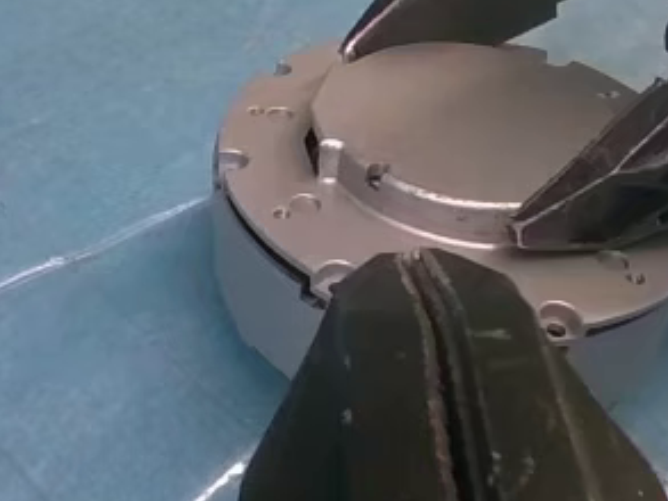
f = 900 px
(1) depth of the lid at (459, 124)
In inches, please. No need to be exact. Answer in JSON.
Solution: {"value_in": 6}
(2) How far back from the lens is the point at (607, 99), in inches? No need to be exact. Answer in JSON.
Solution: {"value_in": 7}
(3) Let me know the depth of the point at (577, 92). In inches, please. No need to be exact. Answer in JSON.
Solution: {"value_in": 7}
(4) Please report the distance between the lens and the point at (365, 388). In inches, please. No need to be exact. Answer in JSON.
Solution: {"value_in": 3}
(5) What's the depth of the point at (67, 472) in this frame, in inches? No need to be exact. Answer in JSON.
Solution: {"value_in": 6}
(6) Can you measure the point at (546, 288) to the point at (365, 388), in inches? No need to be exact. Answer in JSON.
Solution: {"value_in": 3}
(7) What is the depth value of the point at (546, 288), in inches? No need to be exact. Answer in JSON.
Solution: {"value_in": 5}
